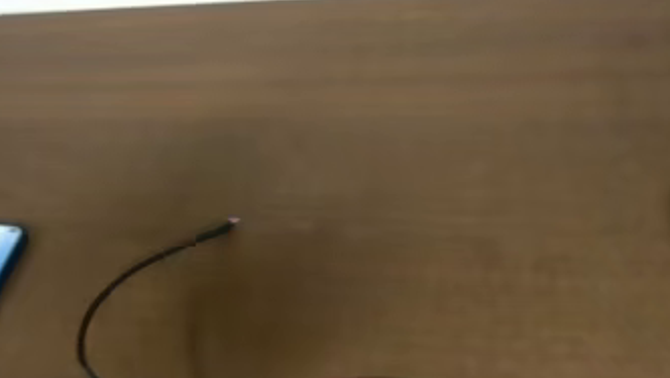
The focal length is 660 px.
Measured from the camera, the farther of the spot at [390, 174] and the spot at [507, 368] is the spot at [390, 174].
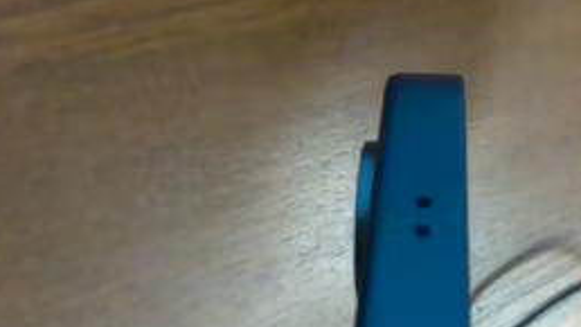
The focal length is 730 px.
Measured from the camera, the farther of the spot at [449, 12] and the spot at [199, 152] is the spot at [449, 12].
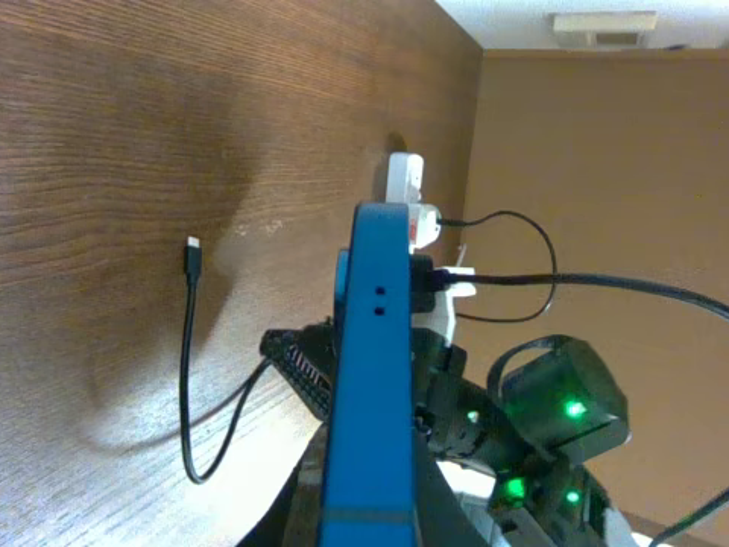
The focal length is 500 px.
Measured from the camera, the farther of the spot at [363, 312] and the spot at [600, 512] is the spot at [600, 512].
